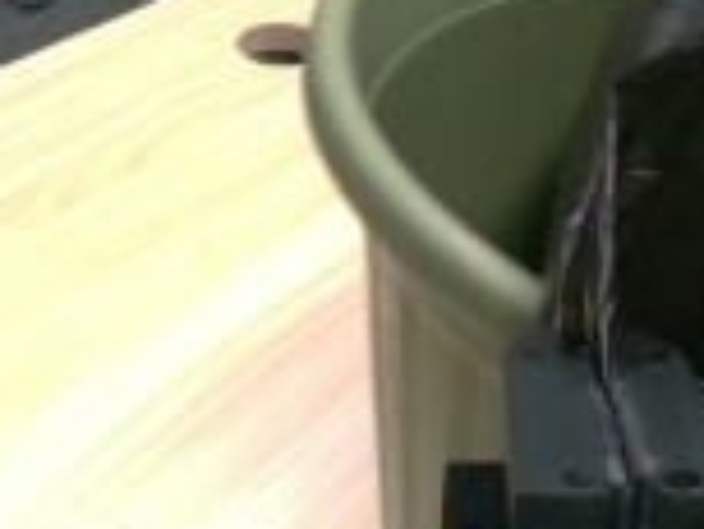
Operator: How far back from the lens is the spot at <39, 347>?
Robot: 41.5 cm
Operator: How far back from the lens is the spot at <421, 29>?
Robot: 27.1 cm
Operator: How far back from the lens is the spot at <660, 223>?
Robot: 11.6 cm
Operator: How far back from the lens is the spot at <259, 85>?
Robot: 56.9 cm
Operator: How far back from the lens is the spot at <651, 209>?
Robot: 11.5 cm
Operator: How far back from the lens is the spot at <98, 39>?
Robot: 59.6 cm
